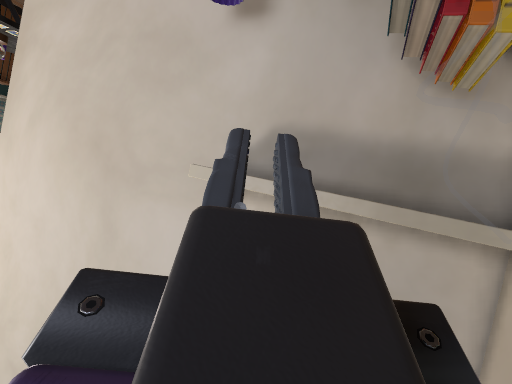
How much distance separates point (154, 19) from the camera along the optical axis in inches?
32.11

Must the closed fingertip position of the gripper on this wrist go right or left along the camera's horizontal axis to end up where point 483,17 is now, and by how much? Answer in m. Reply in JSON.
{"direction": "right", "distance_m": 0.253}

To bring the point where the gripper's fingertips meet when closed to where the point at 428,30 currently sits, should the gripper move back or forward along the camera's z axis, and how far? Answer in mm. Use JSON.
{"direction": "forward", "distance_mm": 260}

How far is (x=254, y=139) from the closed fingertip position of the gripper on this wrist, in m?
0.53

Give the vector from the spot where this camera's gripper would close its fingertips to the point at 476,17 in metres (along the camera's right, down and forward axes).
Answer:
(0.247, -0.171, 0.165)

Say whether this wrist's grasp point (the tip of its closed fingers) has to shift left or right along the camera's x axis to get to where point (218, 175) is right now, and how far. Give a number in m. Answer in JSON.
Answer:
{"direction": "left", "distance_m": 0.019}

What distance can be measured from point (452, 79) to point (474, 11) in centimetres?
16.7

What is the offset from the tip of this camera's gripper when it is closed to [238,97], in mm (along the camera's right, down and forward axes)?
(-46, -204, 544)

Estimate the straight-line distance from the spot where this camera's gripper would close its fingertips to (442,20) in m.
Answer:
0.35

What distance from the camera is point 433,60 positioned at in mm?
459

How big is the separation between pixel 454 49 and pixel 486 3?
65 millimetres

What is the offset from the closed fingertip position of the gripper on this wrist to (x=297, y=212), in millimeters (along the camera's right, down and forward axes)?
(11, 34, -63)

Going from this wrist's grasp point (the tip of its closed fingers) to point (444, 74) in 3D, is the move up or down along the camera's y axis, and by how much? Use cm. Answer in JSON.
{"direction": "up", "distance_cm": 16.2}

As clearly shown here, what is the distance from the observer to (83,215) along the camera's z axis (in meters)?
0.88

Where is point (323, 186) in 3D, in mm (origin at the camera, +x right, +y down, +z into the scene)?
(146, -12, 628)

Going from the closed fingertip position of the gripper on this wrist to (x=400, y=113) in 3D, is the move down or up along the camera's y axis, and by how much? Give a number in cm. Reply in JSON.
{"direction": "up", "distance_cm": 12.9}

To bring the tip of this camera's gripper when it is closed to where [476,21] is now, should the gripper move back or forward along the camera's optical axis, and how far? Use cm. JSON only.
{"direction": "forward", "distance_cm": 16.4}

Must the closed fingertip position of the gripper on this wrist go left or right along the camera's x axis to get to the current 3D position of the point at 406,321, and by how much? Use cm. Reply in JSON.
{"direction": "right", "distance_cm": 2.8}

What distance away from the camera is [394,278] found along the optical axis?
57.1 centimetres
